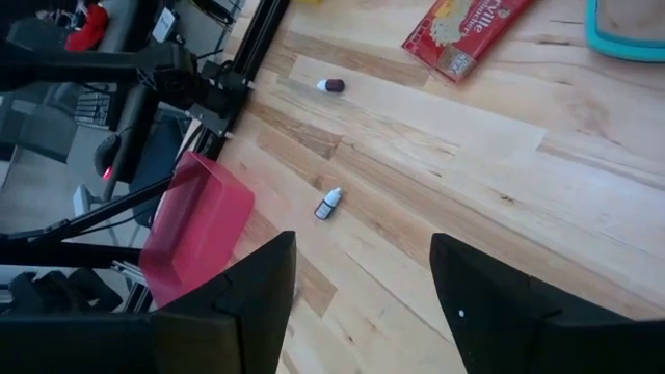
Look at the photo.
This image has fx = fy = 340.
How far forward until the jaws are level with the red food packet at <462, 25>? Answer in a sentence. The forward offset of the red food packet at <462, 25> from the gripper's fingertips along the gripper's pointing direction is 320 mm.
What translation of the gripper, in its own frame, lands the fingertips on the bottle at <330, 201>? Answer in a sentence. Go 15 mm to the left, 115 mm down and 314 mm forward.
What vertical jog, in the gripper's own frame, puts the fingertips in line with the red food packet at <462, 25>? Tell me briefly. The gripper should go 94 mm up.
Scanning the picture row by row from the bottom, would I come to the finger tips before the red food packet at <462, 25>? Yes.
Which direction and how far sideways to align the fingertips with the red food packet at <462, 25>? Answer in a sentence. To be in line with the red food packet at <462, 25>, the fingertips should slide 133 mm to the right.
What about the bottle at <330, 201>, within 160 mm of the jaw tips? no
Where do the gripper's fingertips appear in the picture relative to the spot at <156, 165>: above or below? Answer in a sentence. The gripper's fingertips appear below the spot at <156, 165> in the picture.
